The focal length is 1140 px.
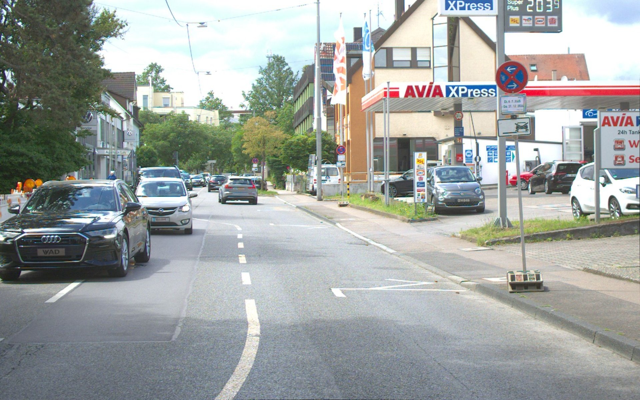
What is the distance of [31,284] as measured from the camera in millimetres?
15879

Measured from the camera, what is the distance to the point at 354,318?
12240 mm

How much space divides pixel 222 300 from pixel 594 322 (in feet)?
15.5

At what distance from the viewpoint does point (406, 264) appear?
20.4 m

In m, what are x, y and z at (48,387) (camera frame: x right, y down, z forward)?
(-1.90, 1.35, 8.08)

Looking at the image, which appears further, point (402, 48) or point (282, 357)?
point (402, 48)

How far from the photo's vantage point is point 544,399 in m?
7.97

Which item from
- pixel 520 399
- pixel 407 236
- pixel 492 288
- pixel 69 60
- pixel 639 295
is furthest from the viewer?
pixel 69 60

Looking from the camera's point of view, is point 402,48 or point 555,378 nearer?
point 555,378

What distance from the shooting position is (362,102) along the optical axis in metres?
74.0

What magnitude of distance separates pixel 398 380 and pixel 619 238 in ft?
54.5

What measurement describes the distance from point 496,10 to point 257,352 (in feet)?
56.5

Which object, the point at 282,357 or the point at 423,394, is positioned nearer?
the point at 423,394

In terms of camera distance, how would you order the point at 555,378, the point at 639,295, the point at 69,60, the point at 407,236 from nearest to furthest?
the point at 555,378, the point at 639,295, the point at 407,236, the point at 69,60

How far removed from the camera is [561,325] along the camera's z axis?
12.0 metres

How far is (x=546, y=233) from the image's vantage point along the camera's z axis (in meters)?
24.1

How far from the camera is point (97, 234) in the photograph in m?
16.6

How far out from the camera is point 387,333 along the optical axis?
1114 cm

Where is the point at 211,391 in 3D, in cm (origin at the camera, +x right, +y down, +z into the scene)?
(-75, 137, 808)

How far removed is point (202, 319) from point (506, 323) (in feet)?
10.5

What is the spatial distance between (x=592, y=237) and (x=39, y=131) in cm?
3339

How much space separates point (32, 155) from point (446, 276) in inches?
1432

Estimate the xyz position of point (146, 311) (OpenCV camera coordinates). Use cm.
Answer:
(-189, 127, 1257)
